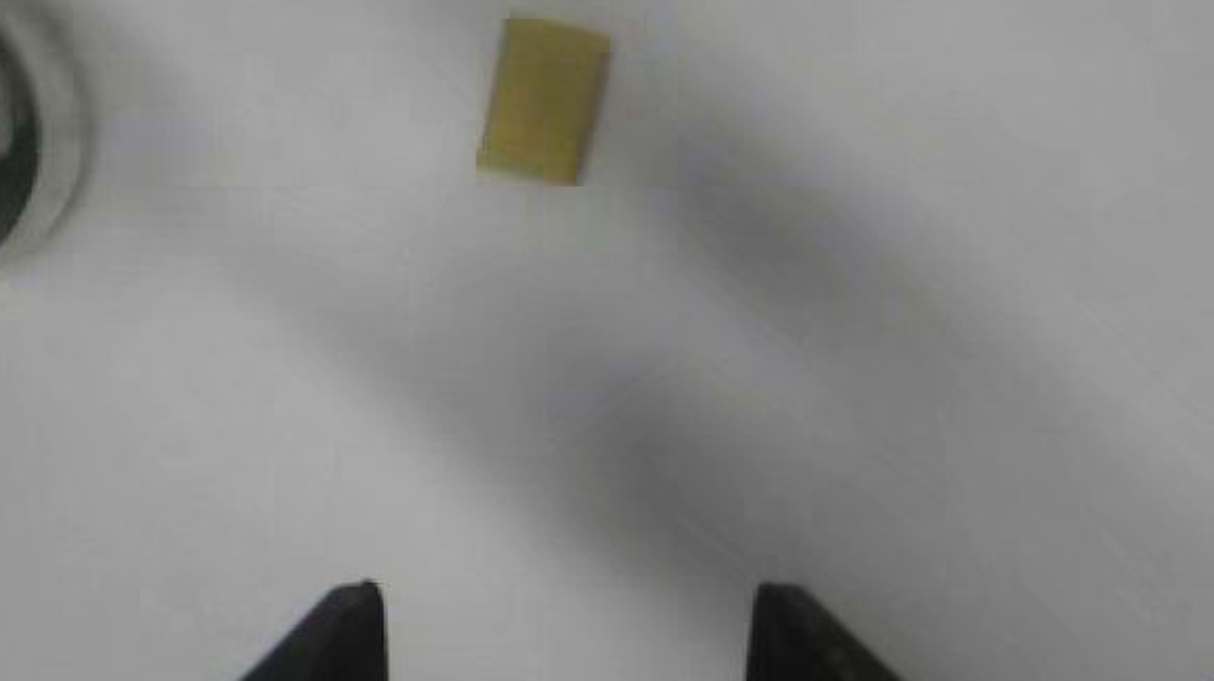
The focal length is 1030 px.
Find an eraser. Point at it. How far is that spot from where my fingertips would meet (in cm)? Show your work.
Where the fingertips would meet: pixel (562, 654), depth ≈ 12.0 cm
Eraser: pixel (544, 103), depth ≈ 21.8 cm
Forward = object depth − fingertip depth = 21.8 − 12.0 = 9.8 cm
Right of the fingertips ≈ -0.2 cm
Down from the fingertips ≈ -9.1 cm
Straight-line distance = √(forward² + right² + down²) = √(9.8² + (-0.2)² + (-9.1)²) = 13.4 cm
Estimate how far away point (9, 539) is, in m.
0.251
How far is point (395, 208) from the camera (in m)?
0.234
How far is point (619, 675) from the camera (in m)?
0.257
